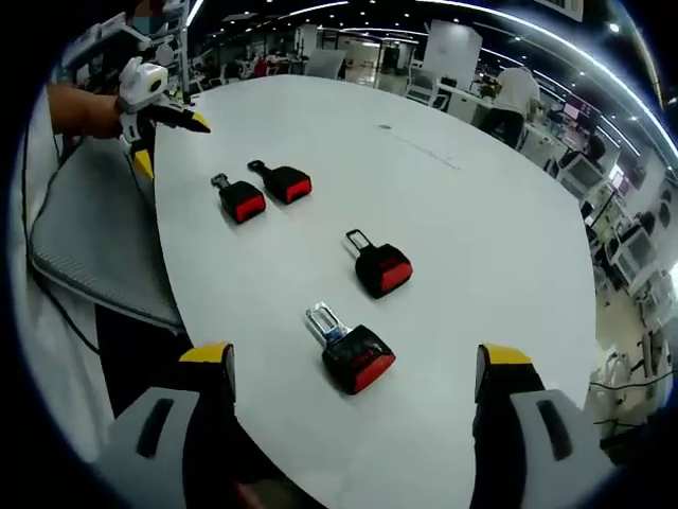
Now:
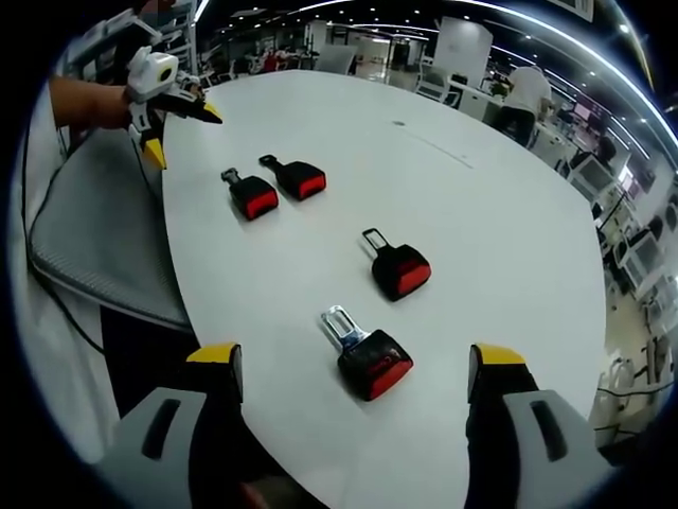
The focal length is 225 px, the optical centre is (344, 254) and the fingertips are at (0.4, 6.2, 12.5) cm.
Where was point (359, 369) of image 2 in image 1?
[343, 363]
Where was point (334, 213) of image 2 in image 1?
[319, 215]
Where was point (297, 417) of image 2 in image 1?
[285, 413]
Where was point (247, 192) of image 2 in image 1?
[236, 196]
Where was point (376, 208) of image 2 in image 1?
[360, 210]
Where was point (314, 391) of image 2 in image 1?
[301, 387]
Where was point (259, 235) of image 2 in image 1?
[247, 238]
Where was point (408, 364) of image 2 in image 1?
[390, 358]
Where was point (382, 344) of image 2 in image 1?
[365, 338]
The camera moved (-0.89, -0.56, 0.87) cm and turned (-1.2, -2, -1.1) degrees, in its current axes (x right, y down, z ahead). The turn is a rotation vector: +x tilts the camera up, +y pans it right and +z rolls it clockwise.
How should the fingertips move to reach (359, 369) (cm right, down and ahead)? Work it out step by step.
In image 1: (343, 363)
Lens distortion: too large to triangulate
Depth ≈ 16.2 cm
Right of the camera ≈ 1.2 cm
Down from the camera ≈ 9.1 cm
Offset = (right, down, depth) − fingertips = (1.2, 9.1, 16.2) − (0.4, 6.2, 12.5) = (0.8, 2.9, 3.7) cm
Is that point where the fingertips would close? no
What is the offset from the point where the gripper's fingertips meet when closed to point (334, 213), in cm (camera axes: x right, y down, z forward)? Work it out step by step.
In image 1: (319, 215)
Lens distortion: small
With the camera's turn undone = (319, 215) rotated by (1.2, 2, 1.1) degrees = (328, 210)
Disparity in x = 328 − 334 = -6 px, too small to triangulate
Depth ≈ 30.9 cm
Right of the camera = (x − centre x) × depth ÷ focal length = (334 − 344) × 30.9 ÷ 225 = -1.4 cm
Down from the camera = (y − centre y) × depth ÷ focal length = (213 − 254) × 30.9 ÷ 225 = -5.6 cm
Offset = (right, down, depth) − fingertips = (-1.4, -5.6, 30.9) − (0.4, 6.2, 12.5) = (-1.8, -11.8, 18.4) cm
Is that point where the fingertips would close? no
